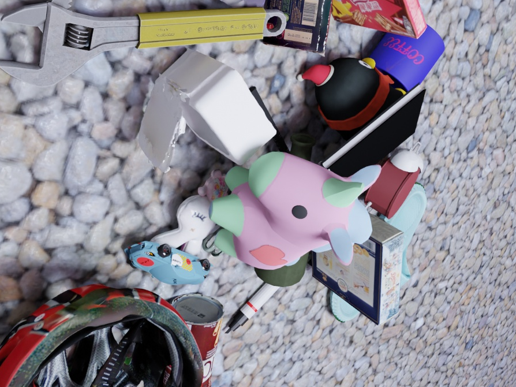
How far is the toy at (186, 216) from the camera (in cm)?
63.3
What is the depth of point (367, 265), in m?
0.72
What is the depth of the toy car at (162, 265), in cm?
62.0
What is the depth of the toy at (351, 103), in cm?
67.9
